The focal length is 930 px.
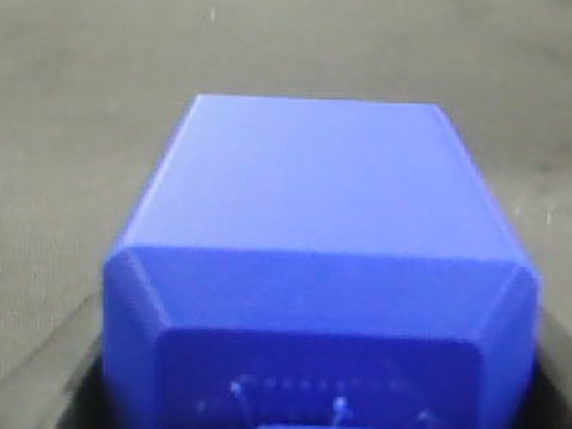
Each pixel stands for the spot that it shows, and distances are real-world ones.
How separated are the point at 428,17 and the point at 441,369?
2.661 ft

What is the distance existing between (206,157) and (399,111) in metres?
0.048

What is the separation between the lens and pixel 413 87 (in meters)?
0.736

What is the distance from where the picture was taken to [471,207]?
11.2 centimetres

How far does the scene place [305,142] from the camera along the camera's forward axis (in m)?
0.141

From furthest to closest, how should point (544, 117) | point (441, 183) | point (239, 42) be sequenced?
point (239, 42) → point (544, 117) → point (441, 183)

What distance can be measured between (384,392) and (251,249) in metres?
0.020

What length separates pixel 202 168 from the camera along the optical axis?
0.402ft

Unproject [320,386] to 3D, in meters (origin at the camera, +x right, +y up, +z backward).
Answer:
(0.003, -0.017, -0.094)

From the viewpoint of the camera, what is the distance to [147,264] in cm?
9.8

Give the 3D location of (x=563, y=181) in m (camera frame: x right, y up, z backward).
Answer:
(0.184, 0.022, -0.615)

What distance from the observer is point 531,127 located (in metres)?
0.684

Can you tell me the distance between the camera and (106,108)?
691mm

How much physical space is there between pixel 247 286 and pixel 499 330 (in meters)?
0.026

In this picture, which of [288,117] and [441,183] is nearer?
[441,183]

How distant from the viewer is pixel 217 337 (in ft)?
0.302

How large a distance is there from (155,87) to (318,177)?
0.617 m

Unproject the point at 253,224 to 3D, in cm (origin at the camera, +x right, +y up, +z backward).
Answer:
(-0.4, -0.1, -10.5)

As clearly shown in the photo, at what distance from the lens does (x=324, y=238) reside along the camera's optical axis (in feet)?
0.337

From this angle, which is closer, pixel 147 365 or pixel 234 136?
pixel 147 365

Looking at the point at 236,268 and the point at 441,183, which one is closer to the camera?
the point at 236,268

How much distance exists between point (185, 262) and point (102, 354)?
15 mm

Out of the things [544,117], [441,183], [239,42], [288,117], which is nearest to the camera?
[441,183]
